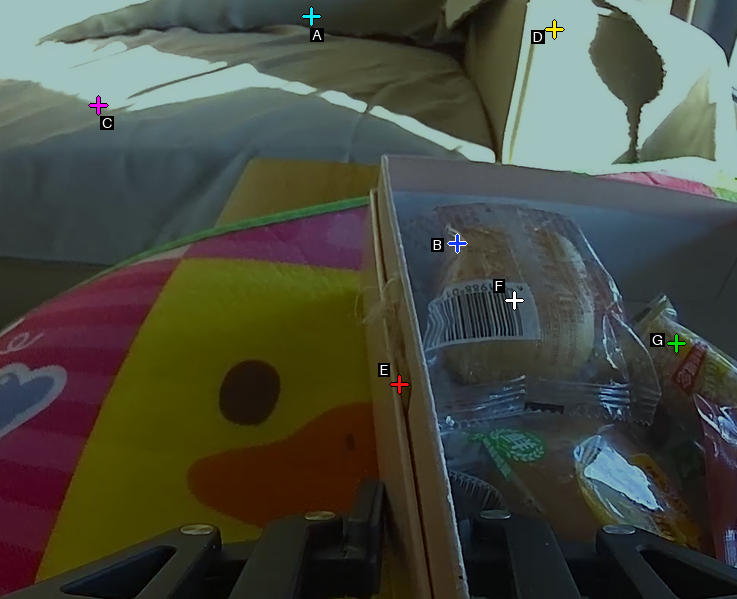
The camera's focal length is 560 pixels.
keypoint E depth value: 5.1 in
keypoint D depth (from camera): 21.7 in
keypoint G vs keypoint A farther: Keypoint A
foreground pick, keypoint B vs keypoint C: Keypoint B
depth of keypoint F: 6.3 in
